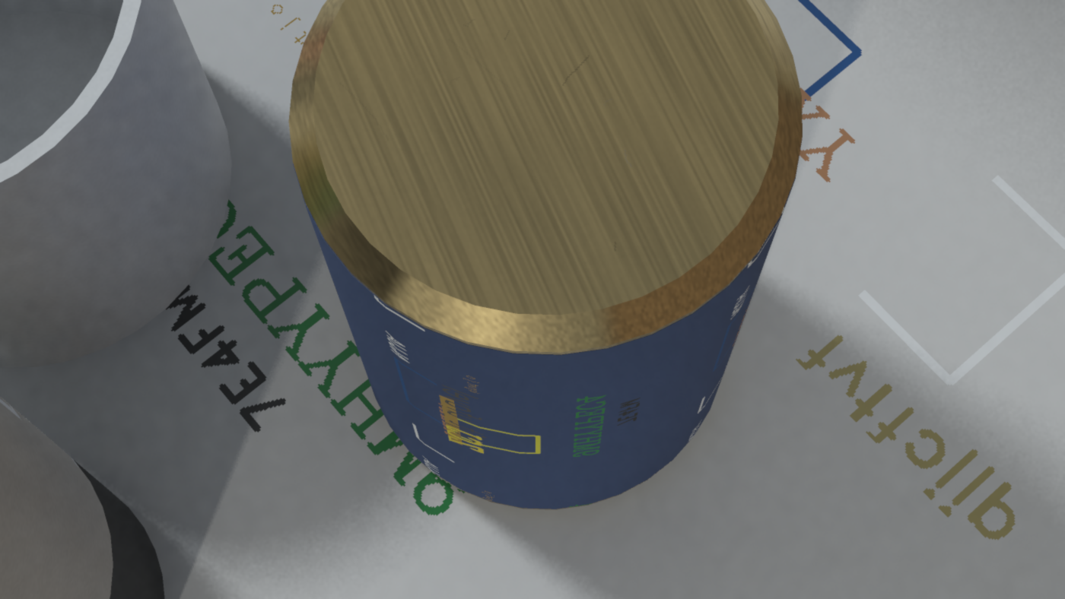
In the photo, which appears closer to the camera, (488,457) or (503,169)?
(503,169)

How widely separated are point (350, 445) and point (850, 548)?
102 mm

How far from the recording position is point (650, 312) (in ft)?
0.704

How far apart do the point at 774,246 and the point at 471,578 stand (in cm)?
9.4

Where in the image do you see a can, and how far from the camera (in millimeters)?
[545,221], 217 millimeters

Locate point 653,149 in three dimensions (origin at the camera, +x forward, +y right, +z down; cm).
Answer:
(22.0, 1.7, -2.1)

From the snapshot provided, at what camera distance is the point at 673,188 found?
0.717 feet

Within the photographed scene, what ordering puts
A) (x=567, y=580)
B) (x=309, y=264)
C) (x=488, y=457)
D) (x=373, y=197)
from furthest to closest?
1. (x=309, y=264)
2. (x=567, y=580)
3. (x=488, y=457)
4. (x=373, y=197)

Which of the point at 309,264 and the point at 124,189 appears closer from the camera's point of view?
the point at 124,189

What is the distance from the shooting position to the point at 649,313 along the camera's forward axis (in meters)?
0.214

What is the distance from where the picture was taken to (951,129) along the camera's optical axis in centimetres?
34.2

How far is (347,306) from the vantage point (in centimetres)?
24.9

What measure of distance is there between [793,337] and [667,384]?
86 mm

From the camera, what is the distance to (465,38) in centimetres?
22.7

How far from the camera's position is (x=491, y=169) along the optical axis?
22.0 cm

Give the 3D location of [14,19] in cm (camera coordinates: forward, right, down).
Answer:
(34.9, -11.5, -6.2)

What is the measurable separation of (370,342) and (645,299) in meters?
0.057

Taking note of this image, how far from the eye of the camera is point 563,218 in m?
0.217
